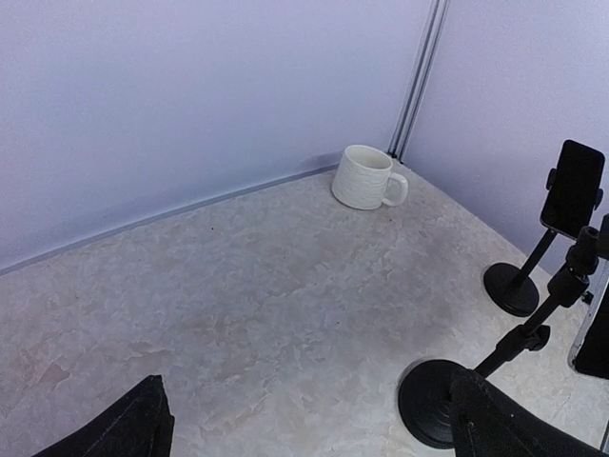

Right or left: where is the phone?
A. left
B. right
B. right
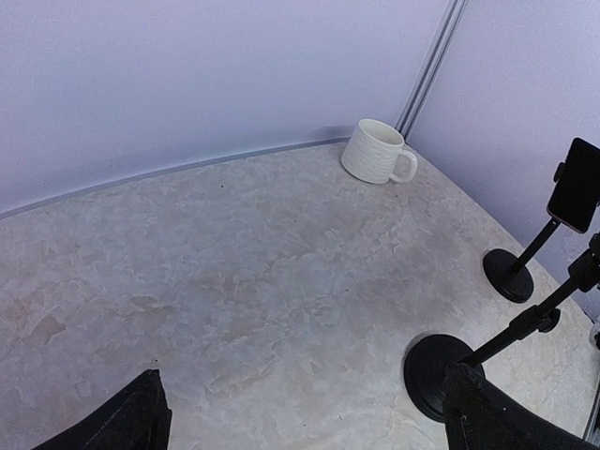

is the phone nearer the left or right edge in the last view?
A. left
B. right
B. right
